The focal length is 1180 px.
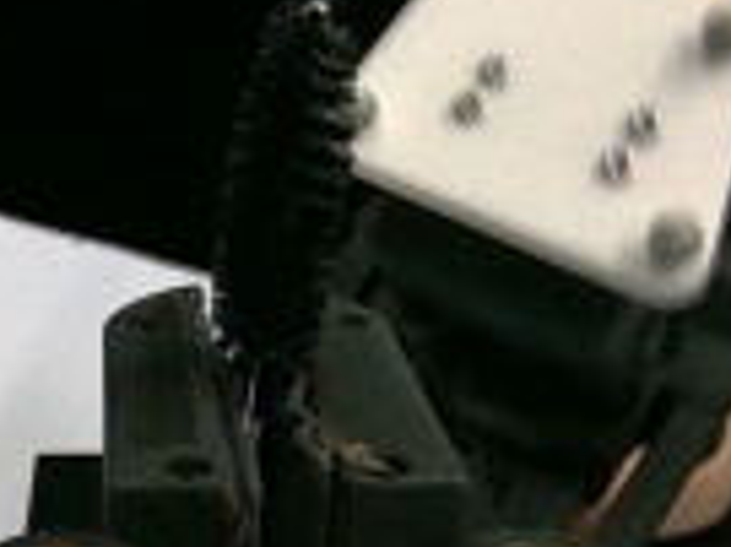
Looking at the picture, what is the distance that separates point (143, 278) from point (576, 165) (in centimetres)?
33.9

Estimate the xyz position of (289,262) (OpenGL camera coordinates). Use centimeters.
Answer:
(-0.6, 0.1, -9.1)

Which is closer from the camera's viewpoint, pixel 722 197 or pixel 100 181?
pixel 722 197

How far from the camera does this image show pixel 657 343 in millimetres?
194

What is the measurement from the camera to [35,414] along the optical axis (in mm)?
380

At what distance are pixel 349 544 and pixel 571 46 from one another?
0.318ft

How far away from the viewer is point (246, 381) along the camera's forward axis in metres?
0.094

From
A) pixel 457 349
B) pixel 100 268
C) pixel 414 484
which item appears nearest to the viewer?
pixel 414 484

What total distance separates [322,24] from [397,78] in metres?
0.070

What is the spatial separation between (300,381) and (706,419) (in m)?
0.129

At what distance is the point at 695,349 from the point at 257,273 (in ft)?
0.402

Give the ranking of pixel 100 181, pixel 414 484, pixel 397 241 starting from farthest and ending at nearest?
pixel 100 181
pixel 397 241
pixel 414 484

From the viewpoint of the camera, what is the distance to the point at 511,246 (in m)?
0.167

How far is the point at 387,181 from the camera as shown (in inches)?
6.11

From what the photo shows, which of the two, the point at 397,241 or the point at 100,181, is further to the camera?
the point at 100,181

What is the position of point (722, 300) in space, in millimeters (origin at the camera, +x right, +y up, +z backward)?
(46, -4, -170)

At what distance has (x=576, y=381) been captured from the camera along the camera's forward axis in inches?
7.55

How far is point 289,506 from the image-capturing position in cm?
8.5

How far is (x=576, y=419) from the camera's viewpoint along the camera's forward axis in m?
0.198

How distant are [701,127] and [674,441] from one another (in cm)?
6.8

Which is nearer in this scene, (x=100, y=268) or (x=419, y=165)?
(x=419, y=165)

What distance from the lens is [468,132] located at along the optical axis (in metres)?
0.155

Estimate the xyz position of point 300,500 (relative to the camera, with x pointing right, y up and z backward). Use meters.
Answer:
(-0.005, -0.016, -0.083)
